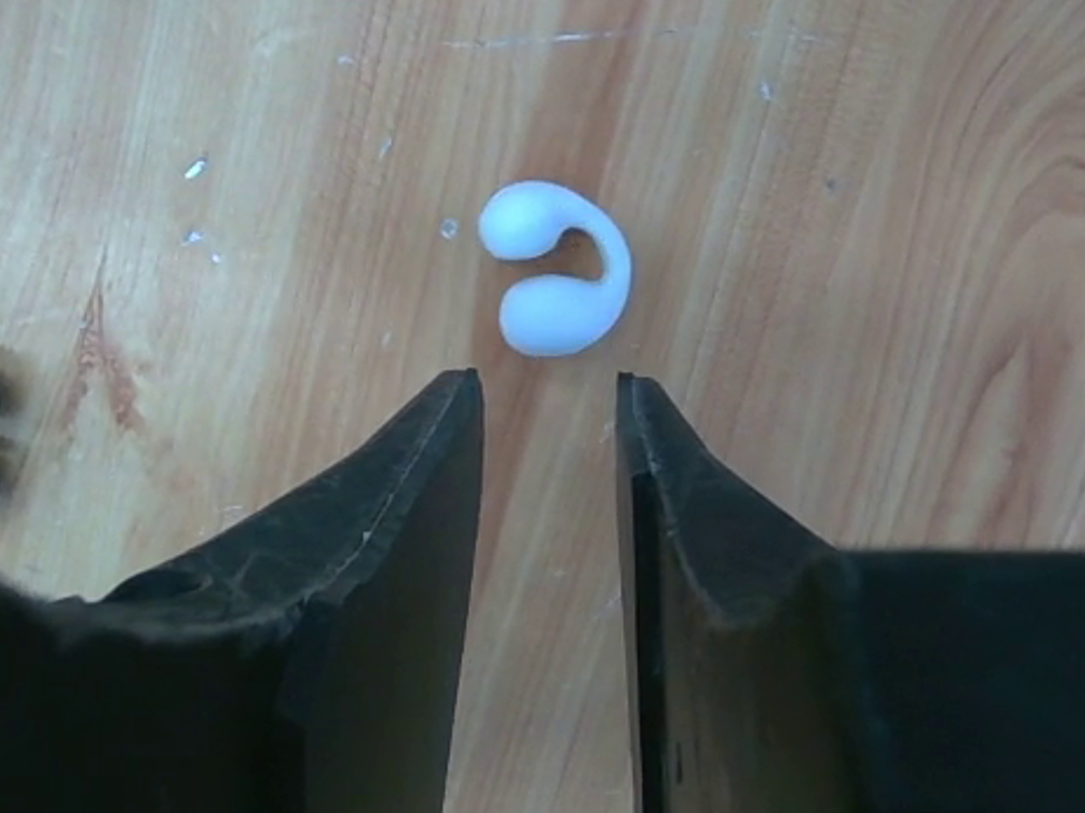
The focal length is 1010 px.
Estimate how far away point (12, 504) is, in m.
0.165
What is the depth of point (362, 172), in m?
0.160
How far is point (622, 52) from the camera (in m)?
0.162
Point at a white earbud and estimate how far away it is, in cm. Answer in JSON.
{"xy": [561, 310], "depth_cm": 16.1}
